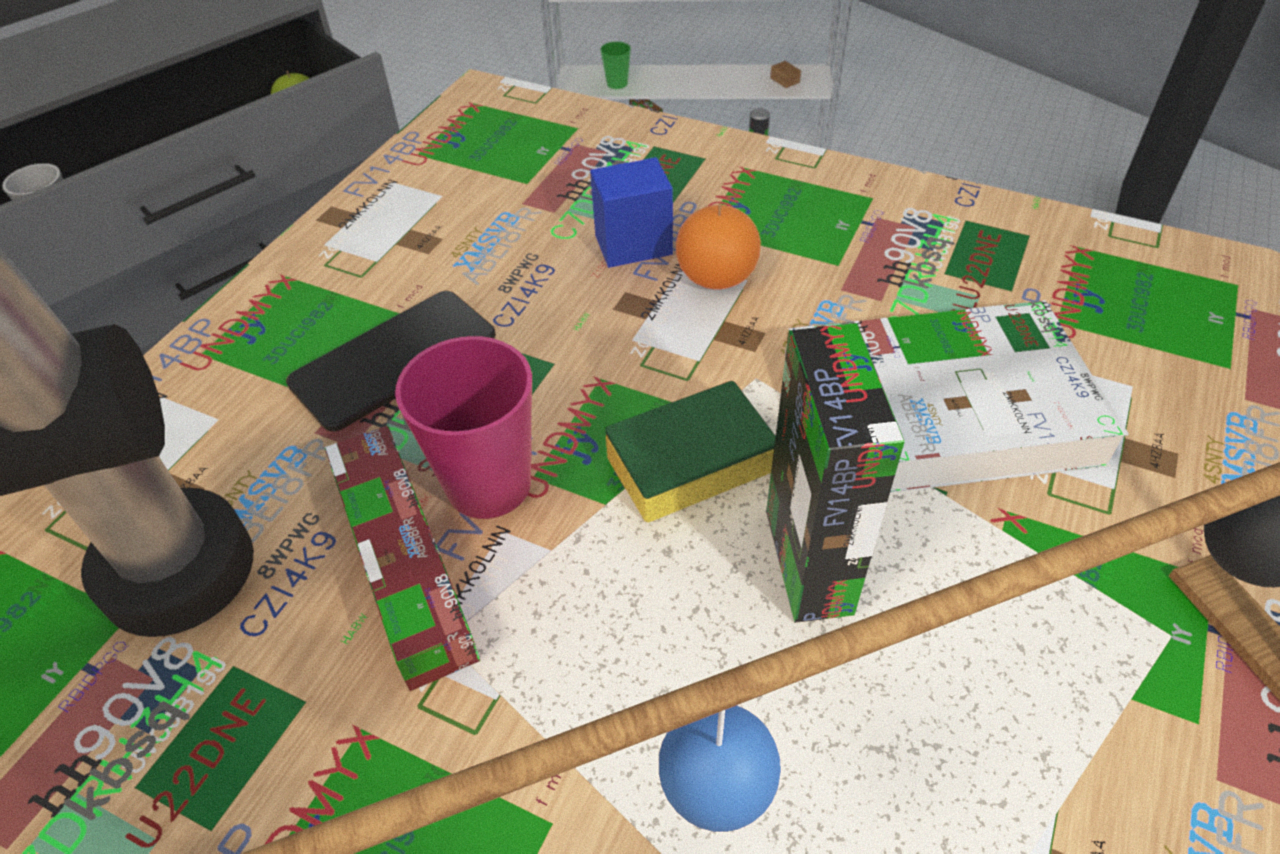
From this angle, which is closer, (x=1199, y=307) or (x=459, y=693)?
(x=459, y=693)

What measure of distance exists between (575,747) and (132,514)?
0.40 m

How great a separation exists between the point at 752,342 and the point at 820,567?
26.0 centimetres

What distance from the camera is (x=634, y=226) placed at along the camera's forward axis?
31.01 inches

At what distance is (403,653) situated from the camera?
0.54 m

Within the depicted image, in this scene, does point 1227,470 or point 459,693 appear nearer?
point 459,693

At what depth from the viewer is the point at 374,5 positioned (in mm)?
3233

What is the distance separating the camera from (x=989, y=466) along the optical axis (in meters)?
0.64

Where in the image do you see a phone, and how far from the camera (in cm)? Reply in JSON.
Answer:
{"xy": [380, 360], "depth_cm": 73.6}

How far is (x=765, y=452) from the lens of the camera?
2.093 ft

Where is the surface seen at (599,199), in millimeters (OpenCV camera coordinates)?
(-34, -189, 777)

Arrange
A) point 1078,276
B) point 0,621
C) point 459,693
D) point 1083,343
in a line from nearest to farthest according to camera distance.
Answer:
point 459,693 → point 0,621 → point 1083,343 → point 1078,276

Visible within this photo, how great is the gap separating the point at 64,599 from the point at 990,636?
59.2 cm

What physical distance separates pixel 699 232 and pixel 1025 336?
26.0cm

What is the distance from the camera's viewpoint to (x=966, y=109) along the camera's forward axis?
2.69 meters

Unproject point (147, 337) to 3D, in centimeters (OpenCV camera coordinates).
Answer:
(-74.5, -13.5, 141.6)

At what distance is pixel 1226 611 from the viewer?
567 mm

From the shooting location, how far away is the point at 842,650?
0.867 feet
